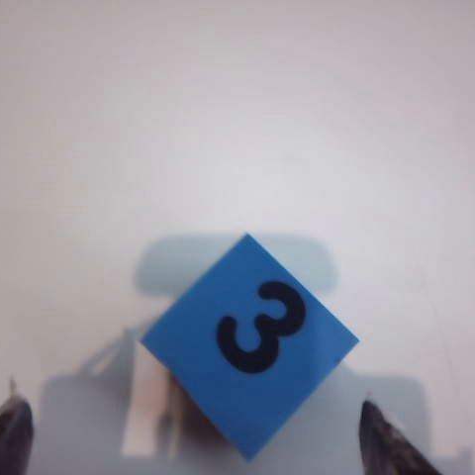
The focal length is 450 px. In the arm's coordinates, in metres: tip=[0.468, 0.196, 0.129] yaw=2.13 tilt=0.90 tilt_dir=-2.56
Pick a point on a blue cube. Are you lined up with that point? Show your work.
Blue cube: pixel (251, 343)
Going straight down, the gripper lands at: (210, 408)
Offset right in the picture ≈ 0.012 m
Offset up in the picture ≈ 0.019 m
Picture right, in the arm's axes = (cos(yaw), sin(yaw)) = (cos(2.13), sin(2.13)) = (-0.531, 0.848)
Picture up, in the arm's axes = (-sin(yaw), cos(yaw)) = (-0.848, -0.531)
Move = offset right · picture right + offset up · picture up = 0.012 · (-0.531, 0.848) + 0.019 · (-0.848, -0.531) = (-0.022, 0.000) m
Goal = tip + move = (0.468, 0.196) + (-0.022, 0.000) = (0.446, 0.196) m
Length of the move = √((-0.022)² + 0.000²) = 0.022 m
Lined up (within 0.02 m)? 0.022 ≥ 0.02, so no
